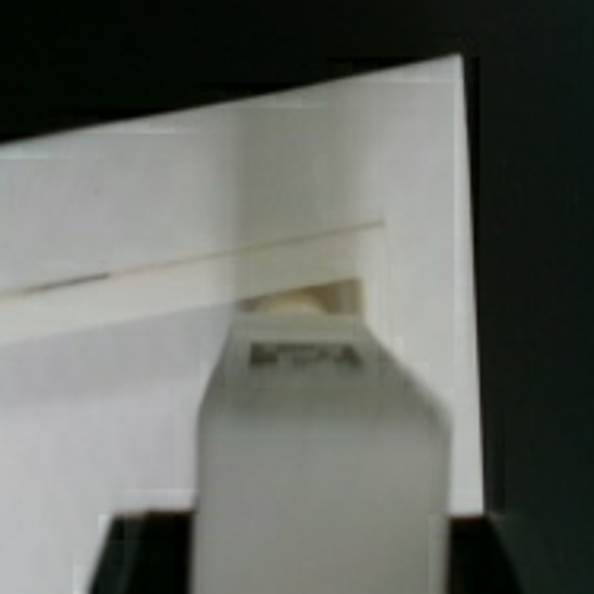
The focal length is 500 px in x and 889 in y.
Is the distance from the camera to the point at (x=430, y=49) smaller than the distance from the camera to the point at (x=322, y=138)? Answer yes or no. No.
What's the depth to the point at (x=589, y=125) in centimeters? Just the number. 15.3
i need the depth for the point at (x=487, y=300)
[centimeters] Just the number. 15.6
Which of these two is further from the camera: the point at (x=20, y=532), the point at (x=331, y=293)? point at (x=20, y=532)
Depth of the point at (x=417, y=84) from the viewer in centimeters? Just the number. 12.5
